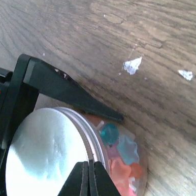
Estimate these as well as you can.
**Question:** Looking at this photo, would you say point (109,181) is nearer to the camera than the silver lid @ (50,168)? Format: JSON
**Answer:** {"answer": true}

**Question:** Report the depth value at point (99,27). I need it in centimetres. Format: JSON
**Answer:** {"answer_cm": 19.0}

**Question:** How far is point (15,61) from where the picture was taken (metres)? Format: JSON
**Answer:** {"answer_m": 0.279}

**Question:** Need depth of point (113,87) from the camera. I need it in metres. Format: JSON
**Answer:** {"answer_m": 0.173}

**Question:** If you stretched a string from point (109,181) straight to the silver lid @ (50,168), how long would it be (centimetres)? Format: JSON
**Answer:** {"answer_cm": 5.6}

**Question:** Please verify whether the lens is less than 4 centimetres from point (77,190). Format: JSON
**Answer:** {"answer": false}

